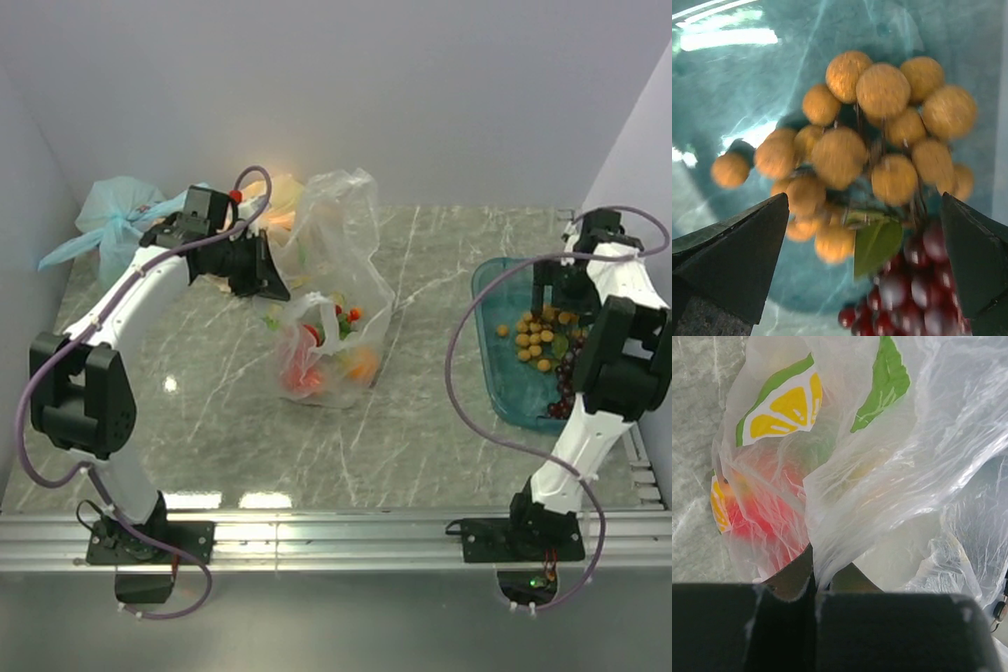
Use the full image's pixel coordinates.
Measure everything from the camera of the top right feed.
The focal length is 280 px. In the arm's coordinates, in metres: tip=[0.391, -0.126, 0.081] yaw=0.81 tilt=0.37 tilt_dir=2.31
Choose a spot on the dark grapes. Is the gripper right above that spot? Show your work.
Dark grapes: pixel (916, 297)
Where the gripper would land: (864, 151)
Error right in the picture ≈ 0.033 m
Error up in the picture ≈ -0.071 m
Picture right, in the arm's axes = (cos(yaw), sin(yaw)) = (cos(0.81), sin(0.81)) = (0.689, 0.724)
Picture up, in the arm's axes = (-sin(yaw), cos(yaw)) = (-0.724, 0.689)
Move = error right * picture right + error up * picture up = 0.033 * (0.689, 0.724) + (-0.071) * (-0.724, 0.689) = (0.074, -0.025) m
Goal = tip + move = (0.391, -0.126) + (0.074, -0.025) = (0.465, -0.151) m
Length of the move = sqrt(0.074^2 + (-0.025)^2) = 0.078 m
Lined up (within 0.02 m)? 0.078 >= 0.02, so no
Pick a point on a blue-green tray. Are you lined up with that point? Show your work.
Blue-green tray: pixel (720, 91)
Where the gripper would land: (864, 151)
Error right in the picture ≈ -0.092 m
Error up in the picture ≈ 0.047 m
Picture right, in the arm's axes = (cos(yaw), sin(yaw)) = (cos(0.81), sin(0.81)) = (0.689, 0.724)
Picture up, in the arm's axes = (-sin(yaw), cos(yaw)) = (-0.724, 0.689)
Move = error right * picture right + error up * picture up = -0.092 * (0.689, 0.724) + 0.047 * (-0.724, 0.689) = (-0.097, -0.034) m
Goal = tip + move = (0.391, -0.126) + (-0.097, -0.034) = (0.294, -0.160) m
Length of the move = sqrt((-0.097)^2 + (-0.034)^2) = 0.103 m
Lined up (within 0.02 m)? 0.103 >= 0.02, so no
